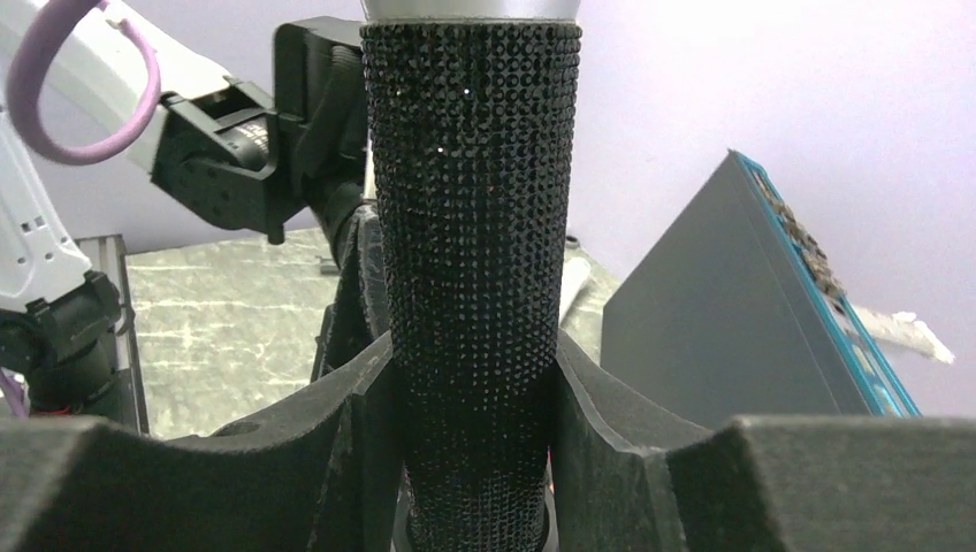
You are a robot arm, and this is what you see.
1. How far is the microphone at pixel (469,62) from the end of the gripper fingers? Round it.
Around 9 centimetres
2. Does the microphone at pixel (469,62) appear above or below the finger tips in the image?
Above
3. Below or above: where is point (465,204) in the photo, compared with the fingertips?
Above
